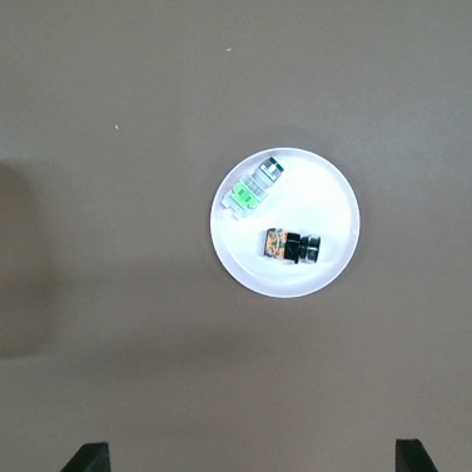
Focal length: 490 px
**Find the true width of the small pale plate at x=318, y=197.**
18.6 centimeters

**Estimate the distance between the camera and the small pale plate at x=318, y=197.**
60.8 centimeters

**If I'm looking through this camera, how far away is the orange switch at x=292, y=246?**
59.1 centimeters

